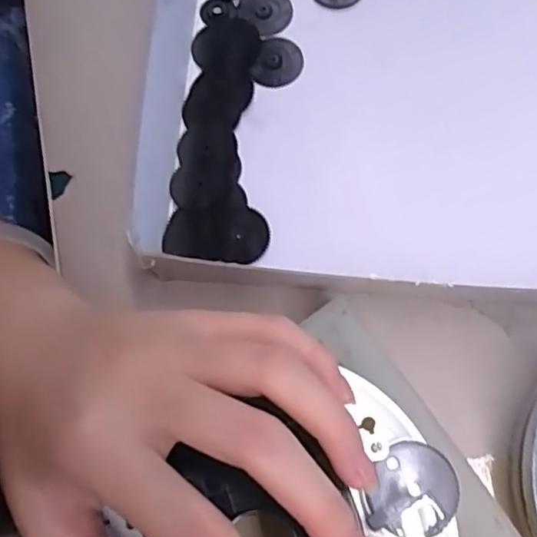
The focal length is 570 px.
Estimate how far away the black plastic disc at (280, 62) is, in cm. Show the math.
Opposite edges: (253, 65), (303, 65)
Actual size ≈ 2.4 cm
Size in pixels = 303 − 253 = 50 px
Distance = focal length × actual size / size in pixels = 570 × 2.4 / 50 = 27.4 cm
